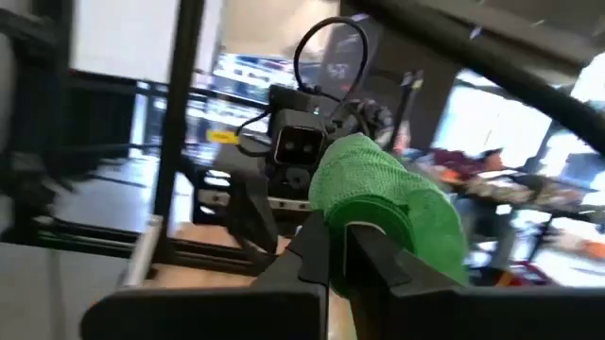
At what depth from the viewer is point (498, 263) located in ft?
8.34

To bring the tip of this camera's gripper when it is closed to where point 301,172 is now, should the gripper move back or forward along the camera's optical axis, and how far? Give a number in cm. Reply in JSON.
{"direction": "forward", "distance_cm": 18.2}

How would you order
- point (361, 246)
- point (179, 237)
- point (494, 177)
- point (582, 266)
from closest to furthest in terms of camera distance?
point (361, 246), point (179, 237), point (494, 177), point (582, 266)

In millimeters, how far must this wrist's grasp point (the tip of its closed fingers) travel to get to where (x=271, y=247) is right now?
104

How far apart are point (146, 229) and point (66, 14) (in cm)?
221.0

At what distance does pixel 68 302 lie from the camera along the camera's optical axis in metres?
0.48

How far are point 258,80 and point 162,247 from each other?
2.90 m

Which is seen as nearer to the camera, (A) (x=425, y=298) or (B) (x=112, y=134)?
(A) (x=425, y=298)

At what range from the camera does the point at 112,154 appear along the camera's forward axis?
2.64 metres

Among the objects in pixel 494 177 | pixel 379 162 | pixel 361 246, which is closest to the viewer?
pixel 361 246

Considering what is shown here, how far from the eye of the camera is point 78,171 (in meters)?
2.39

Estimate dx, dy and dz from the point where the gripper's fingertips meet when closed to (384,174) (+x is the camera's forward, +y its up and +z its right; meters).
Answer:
(0.004, 0.017, 0.017)

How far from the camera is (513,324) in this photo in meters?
0.04

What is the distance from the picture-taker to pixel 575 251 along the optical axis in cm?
315.8

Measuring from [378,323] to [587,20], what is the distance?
14.249 ft

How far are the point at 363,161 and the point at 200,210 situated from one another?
196 mm

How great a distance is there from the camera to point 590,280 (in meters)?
2.87

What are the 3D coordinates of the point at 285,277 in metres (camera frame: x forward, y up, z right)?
(0.062, -0.022, -0.005)

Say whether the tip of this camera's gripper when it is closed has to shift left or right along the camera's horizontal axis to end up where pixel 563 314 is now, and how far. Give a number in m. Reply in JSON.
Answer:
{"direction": "right", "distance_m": 0.020}

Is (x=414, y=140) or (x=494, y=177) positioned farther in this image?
(x=414, y=140)

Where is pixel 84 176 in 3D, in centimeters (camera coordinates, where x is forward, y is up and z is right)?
(245.0, -4.1, -180.4)

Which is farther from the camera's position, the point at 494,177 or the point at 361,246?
the point at 494,177

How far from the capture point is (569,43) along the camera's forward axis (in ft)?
10.18

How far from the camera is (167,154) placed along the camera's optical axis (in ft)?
1.84

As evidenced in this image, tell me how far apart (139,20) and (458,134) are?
3.18 metres

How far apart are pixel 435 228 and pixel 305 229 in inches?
1.86

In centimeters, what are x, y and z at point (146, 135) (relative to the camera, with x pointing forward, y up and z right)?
(293.4, 34.2, -155.1)
